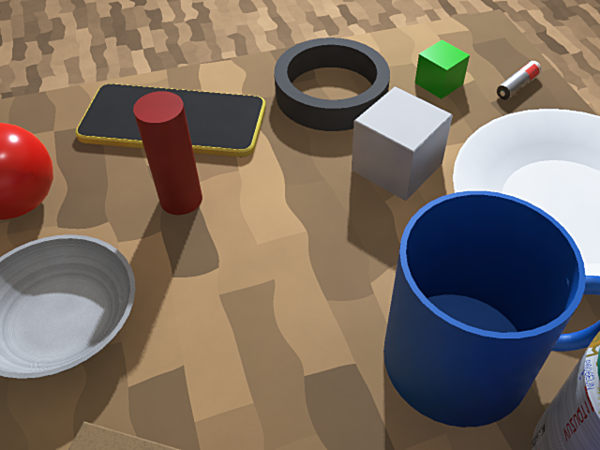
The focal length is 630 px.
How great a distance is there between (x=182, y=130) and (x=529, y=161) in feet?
0.869

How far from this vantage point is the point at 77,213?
1.521ft

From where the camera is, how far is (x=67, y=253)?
0.420 metres

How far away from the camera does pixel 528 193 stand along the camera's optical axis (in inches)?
18.16

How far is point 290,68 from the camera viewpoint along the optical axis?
54.2 centimetres

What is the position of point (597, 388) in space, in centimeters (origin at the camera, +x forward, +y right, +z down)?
(26.2, 12.7, 7.0)

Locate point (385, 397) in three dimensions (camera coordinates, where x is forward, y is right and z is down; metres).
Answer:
(0.366, 0.050, 0.101)

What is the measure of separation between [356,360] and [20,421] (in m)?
0.195

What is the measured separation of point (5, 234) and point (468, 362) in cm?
33.1

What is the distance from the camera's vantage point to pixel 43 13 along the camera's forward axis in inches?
77.31

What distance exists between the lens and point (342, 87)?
552 mm

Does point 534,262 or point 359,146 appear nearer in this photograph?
point 534,262

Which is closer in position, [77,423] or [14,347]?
[77,423]

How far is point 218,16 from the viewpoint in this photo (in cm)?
194.4

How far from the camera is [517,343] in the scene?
0.279 meters

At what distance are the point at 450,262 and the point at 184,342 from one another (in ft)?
0.561
